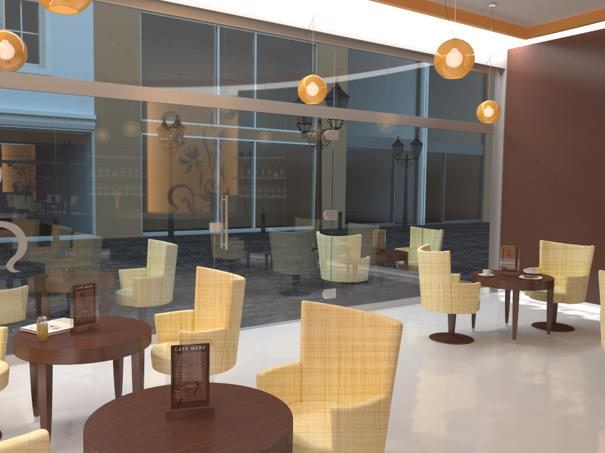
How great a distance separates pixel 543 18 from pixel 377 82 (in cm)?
256

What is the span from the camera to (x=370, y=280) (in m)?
7.70

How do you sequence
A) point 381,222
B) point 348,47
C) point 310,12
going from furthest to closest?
point 381,222 → point 348,47 → point 310,12

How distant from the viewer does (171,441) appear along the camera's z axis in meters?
2.23

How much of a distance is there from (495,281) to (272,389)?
12.7ft

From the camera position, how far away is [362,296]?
301 inches

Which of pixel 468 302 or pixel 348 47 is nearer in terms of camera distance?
pixel 468 302

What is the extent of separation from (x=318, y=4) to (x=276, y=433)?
568 cm

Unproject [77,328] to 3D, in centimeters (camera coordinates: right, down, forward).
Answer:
(-150, 68, 381)

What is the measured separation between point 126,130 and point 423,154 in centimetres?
422

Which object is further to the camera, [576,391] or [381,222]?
[381,222]

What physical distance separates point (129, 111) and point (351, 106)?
9.46 feet

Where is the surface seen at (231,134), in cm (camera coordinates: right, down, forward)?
(-79, -102, 636)

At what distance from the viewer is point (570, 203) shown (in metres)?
8.17

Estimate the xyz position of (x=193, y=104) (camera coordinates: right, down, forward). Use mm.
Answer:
(-1149, -1289, 6075)

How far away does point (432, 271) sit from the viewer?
6.09 m

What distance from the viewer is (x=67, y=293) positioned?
547cm

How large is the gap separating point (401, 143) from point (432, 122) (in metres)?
0.66

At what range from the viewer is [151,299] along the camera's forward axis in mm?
5959

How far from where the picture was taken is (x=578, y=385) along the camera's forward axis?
496 cm

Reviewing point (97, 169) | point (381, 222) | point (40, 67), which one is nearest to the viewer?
point (40, 67)

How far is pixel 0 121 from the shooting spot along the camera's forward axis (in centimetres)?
504
